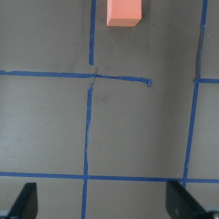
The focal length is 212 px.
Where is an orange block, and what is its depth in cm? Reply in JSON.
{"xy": [123, 12], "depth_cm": 39.4}
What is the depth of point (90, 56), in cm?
46.2
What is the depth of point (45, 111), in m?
0.481
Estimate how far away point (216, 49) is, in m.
0.460
